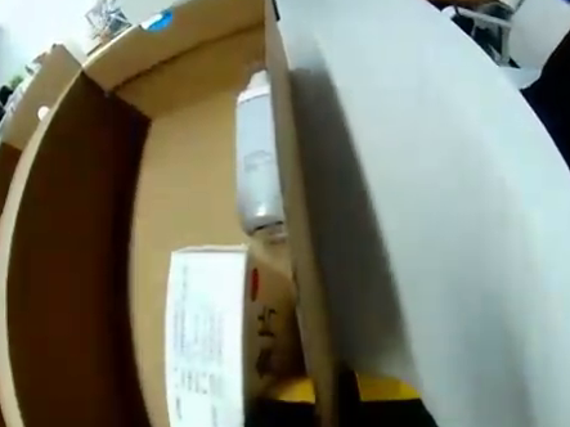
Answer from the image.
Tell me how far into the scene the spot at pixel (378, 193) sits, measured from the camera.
14.7 centimeters
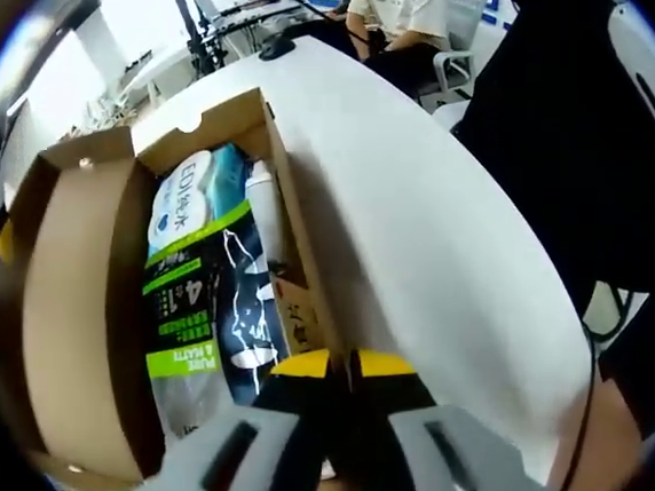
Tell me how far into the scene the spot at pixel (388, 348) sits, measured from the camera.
16.3 centimeters
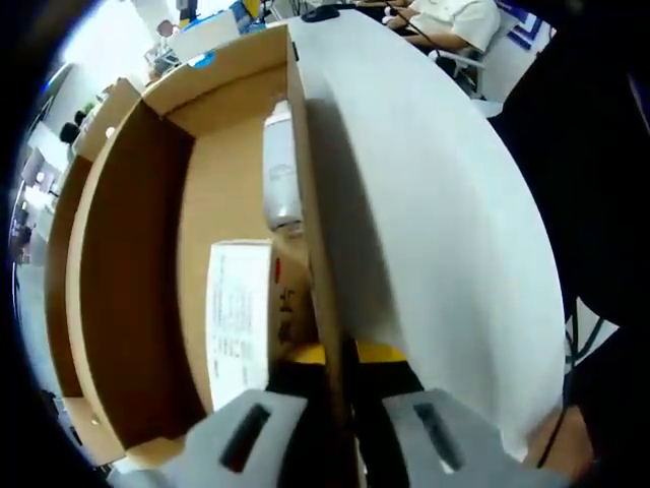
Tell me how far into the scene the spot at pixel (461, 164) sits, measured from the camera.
15.3 centimeters
